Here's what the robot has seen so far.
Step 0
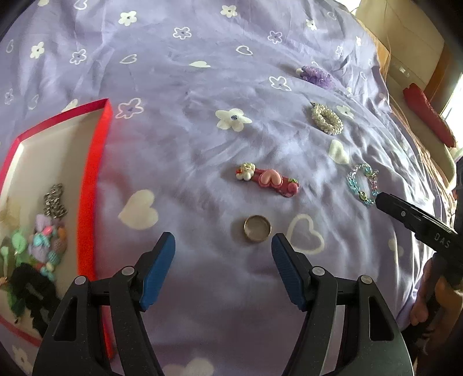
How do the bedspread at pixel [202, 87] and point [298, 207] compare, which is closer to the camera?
Point [298, 207].

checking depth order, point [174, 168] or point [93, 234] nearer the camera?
Point [93, 234].

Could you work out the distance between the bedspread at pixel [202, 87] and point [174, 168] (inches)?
About 5.6in.

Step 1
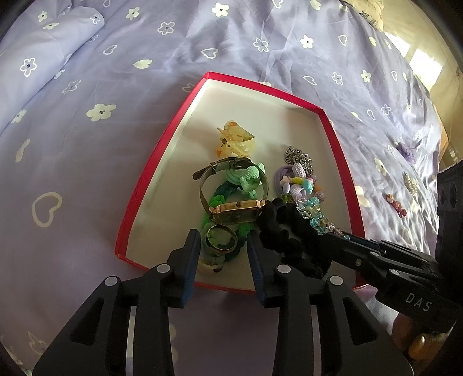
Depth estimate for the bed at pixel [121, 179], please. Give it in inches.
About 5.7in.

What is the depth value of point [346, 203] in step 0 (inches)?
About 6.3in.

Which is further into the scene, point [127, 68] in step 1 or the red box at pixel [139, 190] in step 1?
Point [127, 68] in step 1.

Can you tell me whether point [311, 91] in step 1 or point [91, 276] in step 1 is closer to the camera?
Point [91, 276] in step 1.

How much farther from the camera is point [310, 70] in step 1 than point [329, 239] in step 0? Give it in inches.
8.4in.

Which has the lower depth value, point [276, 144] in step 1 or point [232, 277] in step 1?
Point [232, 277] in step 1.

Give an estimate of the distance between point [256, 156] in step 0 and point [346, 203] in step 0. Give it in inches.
About 4.5in.

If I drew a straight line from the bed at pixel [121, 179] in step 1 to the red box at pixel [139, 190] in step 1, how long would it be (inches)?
About 1.6in.

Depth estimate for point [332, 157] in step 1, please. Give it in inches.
About 8.5in.

